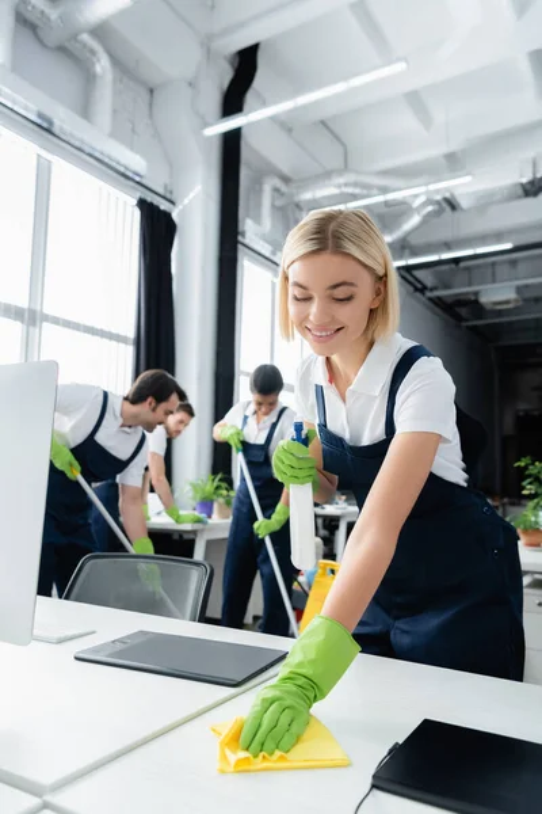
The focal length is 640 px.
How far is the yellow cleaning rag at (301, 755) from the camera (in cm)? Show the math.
Edge pixels: (217, 761), (346, 754)
Real size ≈ 14.7 cm
Apparent size = √((346 - 217)² + (761 - 754)²) = 129 px
Distance from the camera = focal length × real size / apparent size = 640 × 14.7 / 129 = 72.9 cm
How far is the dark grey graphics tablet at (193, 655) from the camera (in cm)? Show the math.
Edge pixels: (74, 656), (286, 653)
Real size ≈ 36.5 cm
Apparent size = √((286 - 74)² + (656 - 653)²) = 212 px
Distance from the camera = focal length × real size / apparent size = 640 × 36.5 / 212 = 110.2 cm
